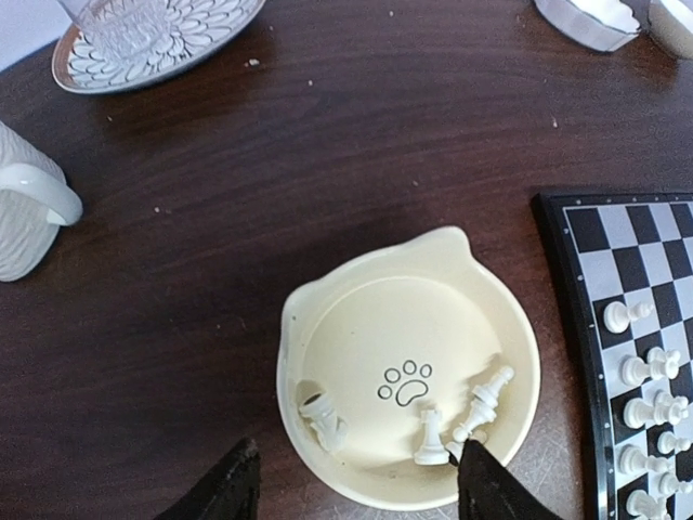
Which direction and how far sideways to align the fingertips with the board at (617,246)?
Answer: Should be 17.9 centimetres to the right.
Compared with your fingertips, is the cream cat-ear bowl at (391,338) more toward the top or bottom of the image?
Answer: The cream cat-ear bowl at (391,338) is nearer the top of the image than the fingertips.
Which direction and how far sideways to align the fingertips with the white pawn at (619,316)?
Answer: Should be 16.0 centimetres to the right.
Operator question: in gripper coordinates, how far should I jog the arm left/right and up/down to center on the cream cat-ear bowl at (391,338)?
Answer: You'd move 1.6 centimetres to the right and 2.4 centimetres down.
